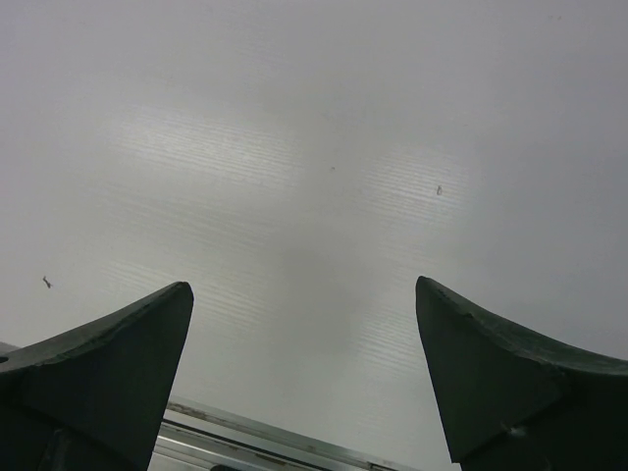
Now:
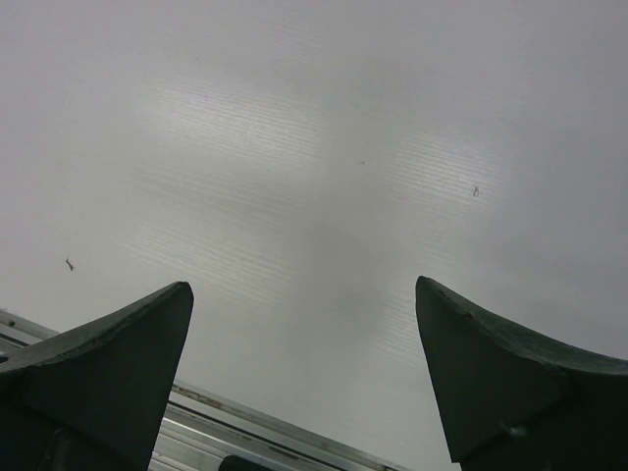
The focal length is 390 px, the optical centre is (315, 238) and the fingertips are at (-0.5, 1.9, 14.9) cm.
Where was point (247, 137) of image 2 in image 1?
[222, 149]
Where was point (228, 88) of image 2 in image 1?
[202, 104]
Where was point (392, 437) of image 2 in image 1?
[377, 433]
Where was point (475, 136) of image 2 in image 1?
[435, 140]
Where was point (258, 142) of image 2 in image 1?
[233, 153]
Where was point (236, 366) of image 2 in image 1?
[220, 374]
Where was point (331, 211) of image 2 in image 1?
[305, 215]
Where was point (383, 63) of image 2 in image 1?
[346, 76]
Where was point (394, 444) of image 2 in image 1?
[380, 440]
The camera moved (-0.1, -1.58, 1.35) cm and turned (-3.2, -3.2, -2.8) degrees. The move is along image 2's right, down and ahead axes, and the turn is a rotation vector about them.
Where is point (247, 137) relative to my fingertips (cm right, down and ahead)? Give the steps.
Same point in image 1: (222, 149)
Lens distortion: small
Without the rotation = (222, 149) rotated by (3.2, 3.2, 2.8) degrees = (249, 123)
Disparity in y = 123 − 137 = -14 px
Pixels from centre = 123 − 238 = -115 px
Depth = (focal length × move down − pixels from centre × move ahead) / disparity = (390 × (-1.58) − (-115) × 1.35) / (-14) = (-616.2 − (-155.25)) / (-14) = -460.95 / (-14) = 32.9 cm
Right of the camera = (x − centre x) × depth / focal length = (247 − 315) × 32.9 / 390 = -5.7 cm
Down from the camera = (y − centre y) × depth / focal length = (137 − 238) × 32.9 / 390 = -8.5 cm
Offset = (right, down, depth) − fingertips = (-5.7, -8.5, 32.9) − (-0.5, 1.9, 14.9) = (-5.2, -10.4, 18.0) cm
Would closing now pinch that exact spot? no
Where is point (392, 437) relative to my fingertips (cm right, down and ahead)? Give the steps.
Same point in image 1: (377, 433)
Lens distortion: small
Without the rotation = (377, 433) rotated by (3.2, 3.2, 2.8) degrees = (389, 411)
Disparity in y = 411 − 437 = -26 px
Pixels from centre = 411 − 238 = 173 px
Depth = (focal length × move down − pixels from centre × move ahead) / disparity = (390 × (-1.58) − 173 × 1.35) / (-26) = (-616.2 − 233.55) / (-26) = -849.75 / (-26) = 32.7 cm
Right of the camera ≈ 6.5 cm
Down from the camera ≈ 16.9 cm
Offset = (right, down, depth) − fingertips = (6.5, 16.9, 32.7) − (-0.5, 1.9, 14.9) = (7.0, 15.0, 17.8) cm
Would closing now pinch that exact spot? no
